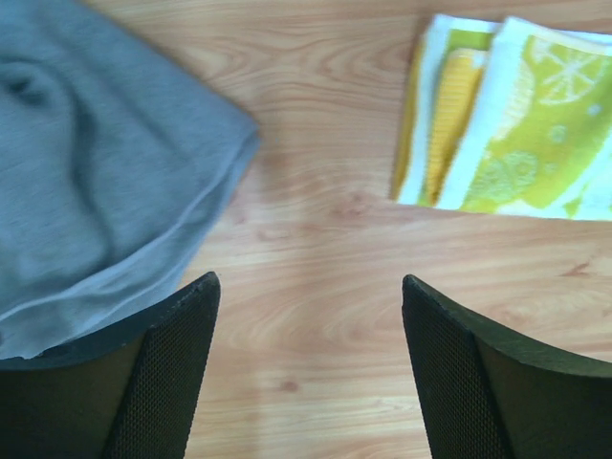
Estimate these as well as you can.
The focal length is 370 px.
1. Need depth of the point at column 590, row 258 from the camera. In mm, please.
301 mm
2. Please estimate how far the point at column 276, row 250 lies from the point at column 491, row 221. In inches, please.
6.6 in
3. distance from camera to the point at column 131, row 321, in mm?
94 mm
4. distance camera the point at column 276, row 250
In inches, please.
11.4 in
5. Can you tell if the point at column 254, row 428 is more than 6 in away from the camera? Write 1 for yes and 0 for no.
1
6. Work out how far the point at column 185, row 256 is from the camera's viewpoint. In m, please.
0.274 m
